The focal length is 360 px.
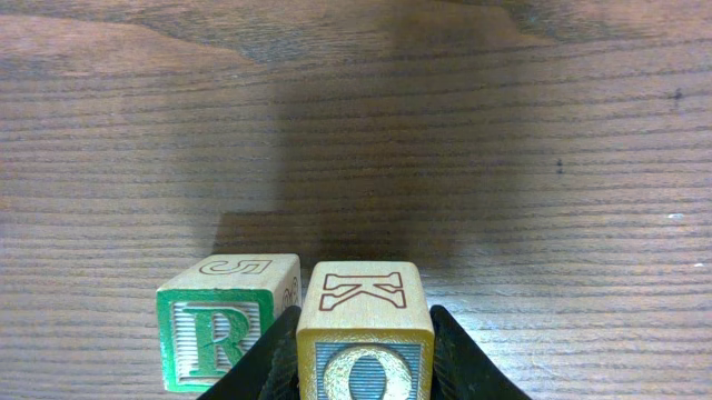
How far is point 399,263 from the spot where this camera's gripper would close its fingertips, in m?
0.02

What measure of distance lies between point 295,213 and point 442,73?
0.06 m

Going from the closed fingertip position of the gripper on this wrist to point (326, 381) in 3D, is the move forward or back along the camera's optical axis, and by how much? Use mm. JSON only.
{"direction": "back", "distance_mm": 19}

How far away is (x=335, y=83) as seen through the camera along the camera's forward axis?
4.29 inches

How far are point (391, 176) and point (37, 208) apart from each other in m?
0.12

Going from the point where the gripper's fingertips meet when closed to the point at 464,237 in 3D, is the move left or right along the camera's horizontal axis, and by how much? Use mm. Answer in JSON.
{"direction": "right", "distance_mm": 34}

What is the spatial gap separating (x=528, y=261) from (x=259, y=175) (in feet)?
0.29

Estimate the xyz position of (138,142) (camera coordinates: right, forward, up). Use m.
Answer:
(-0.070, 0.114, 0.018)

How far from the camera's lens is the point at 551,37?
104 mm

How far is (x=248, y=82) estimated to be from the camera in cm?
11.0

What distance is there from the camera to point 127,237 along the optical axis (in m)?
0.12

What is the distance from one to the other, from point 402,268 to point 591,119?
0.07m

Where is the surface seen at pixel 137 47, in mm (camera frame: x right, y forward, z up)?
(-68, 110, 47)

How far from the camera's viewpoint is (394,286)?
0.09m

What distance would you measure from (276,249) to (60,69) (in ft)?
0.29

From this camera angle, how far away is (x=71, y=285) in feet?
0.40

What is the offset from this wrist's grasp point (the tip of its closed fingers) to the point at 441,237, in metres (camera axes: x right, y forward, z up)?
(0.027, 0.018, 0.022)

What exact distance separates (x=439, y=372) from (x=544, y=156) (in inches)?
2.87

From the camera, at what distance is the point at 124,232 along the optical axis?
11.9cm

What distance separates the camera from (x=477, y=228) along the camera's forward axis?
113mm

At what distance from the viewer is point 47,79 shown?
11.3cm

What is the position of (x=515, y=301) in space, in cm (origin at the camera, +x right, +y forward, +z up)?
(5.0, 11.5, -3.2)
